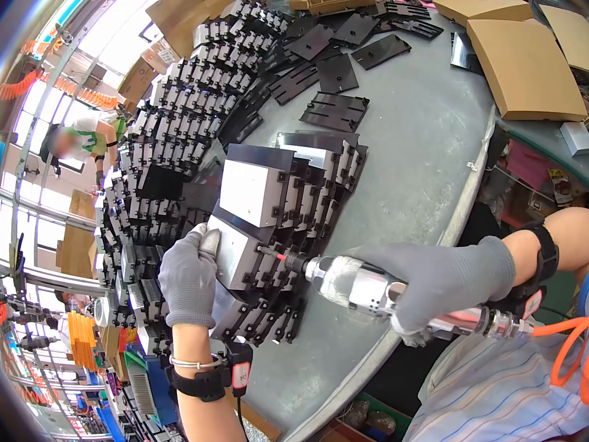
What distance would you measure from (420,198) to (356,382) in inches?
12.24

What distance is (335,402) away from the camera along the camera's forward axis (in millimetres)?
294

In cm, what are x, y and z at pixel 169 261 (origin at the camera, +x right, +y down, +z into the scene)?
(-13.4, 4.3, 21.2)

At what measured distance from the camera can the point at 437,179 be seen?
29.3 centimetres

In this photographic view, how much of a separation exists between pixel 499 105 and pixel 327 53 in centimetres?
42.6

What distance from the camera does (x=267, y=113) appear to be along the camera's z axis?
523 millimetres

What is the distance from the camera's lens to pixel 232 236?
0.250 metres

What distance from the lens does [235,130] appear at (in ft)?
1.779

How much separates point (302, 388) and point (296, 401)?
0.039 metres

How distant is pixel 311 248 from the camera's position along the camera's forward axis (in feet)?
1.069

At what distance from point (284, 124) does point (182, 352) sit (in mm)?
470

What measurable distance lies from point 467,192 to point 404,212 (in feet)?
0.366

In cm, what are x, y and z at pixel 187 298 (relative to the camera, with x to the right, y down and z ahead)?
(-10.6, 7.5, 19.4)

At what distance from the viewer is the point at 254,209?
240 millimetres

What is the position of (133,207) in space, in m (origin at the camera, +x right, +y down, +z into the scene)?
(-0.447, -0.037, 0.508)

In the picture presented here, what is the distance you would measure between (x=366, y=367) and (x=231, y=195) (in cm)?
32.2

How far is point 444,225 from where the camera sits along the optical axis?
281 millimetres

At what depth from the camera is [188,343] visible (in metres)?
0.175
